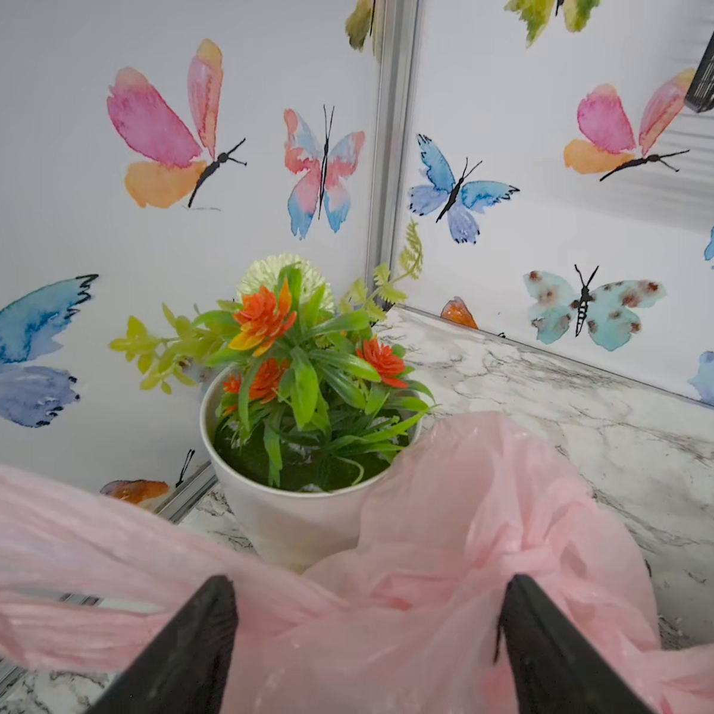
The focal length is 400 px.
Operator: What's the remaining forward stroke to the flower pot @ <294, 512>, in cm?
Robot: roughly 8.1 cm
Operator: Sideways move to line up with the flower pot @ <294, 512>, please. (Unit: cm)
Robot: left by 3.3 cm
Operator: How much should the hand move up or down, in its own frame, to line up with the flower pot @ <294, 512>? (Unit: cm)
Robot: down by 6.0 cm
